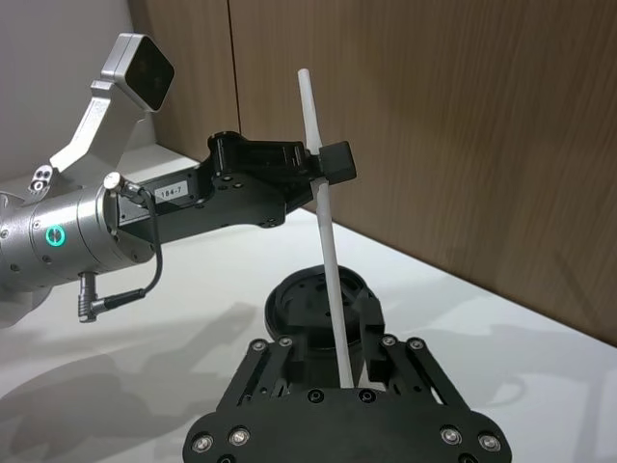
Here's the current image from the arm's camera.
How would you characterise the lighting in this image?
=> Bright, with soft shadows
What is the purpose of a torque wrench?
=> Tightening fasteners to a specified torque
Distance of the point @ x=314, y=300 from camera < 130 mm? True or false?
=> False.
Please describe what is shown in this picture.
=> A silver robotic arm with a black gripper holds a thin white stick, with a second black gripper in the foreground.
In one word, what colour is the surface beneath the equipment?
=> White
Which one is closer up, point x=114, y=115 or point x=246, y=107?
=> The nearer one is point x=114, y=115.
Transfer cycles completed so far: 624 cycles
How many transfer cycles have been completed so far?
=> A total of 624 cycles have been completed so far.
